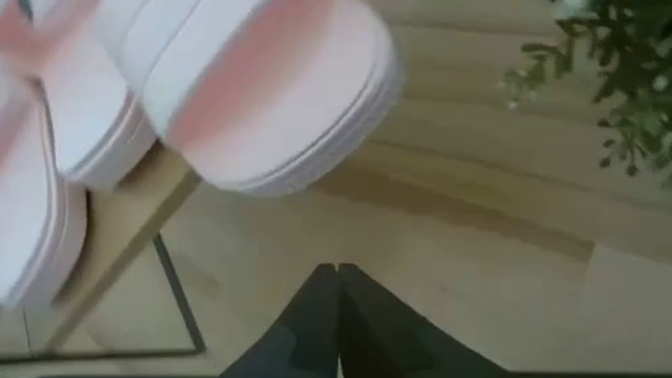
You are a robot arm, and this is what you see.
[request] How far from the camera would you say the spot at <274, 42> is?
Options: 16 cm | 38 cm | 25 cm
[reply] 16 cm
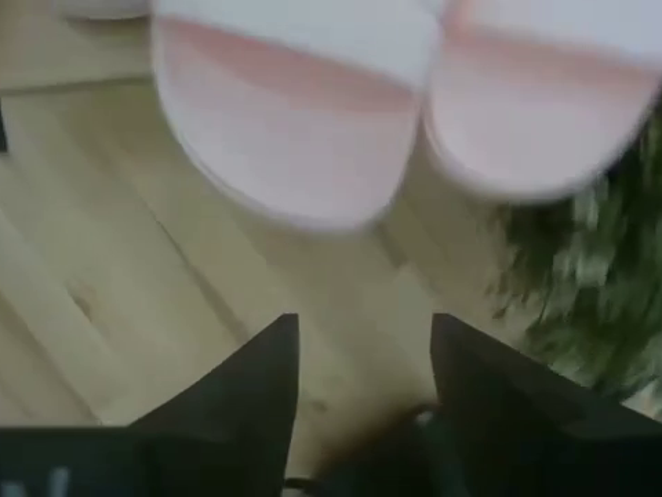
[request] How far from the camera would you say the spot at <323, 224> is?
Options: 17 cm | 37 cm | 54 cm | 25 cm
[reply] 17 cm
